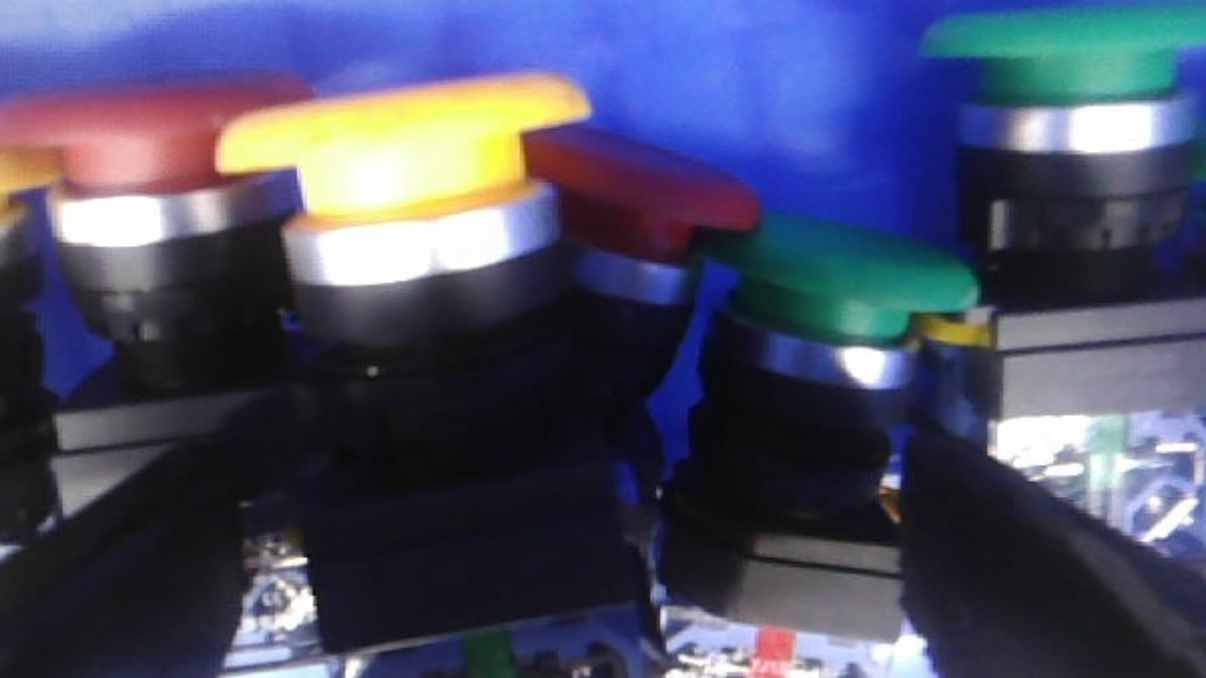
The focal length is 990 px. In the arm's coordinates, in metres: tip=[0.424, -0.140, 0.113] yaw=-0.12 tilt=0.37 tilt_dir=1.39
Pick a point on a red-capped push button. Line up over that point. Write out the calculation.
Red-capped push button: at (143, 137)
Where the gripper would land: (561, 568)
Gap right in the image ≈ -0.050 m
Gap up in the image ≈ 0.048 m
Image right, in the arm's axes = (cos(yaw), sin(yaw)) = (cos(-0.12), sin(-0.12)) = (0.993, -0.120)
Image up, in the arm's axes = (-sin(yaw), cos(yaw)) = (0.120, 0.993)
Move = gap right × image right + gap up × image up = -0.050 × (0.993, -0.120) + 0.048 × (0.120, 0.993) = (-0.044, 0.054) m
Goal = tip + move = (0.424, -0.140) + (-0.044, 0.054) = (0.380, -0.086) m
Distance to move = √((-0.044)² + 0.054²) = 0.070 m
Lined up already (within 0.02 m)? 0.070 ≥ 0.02, so no
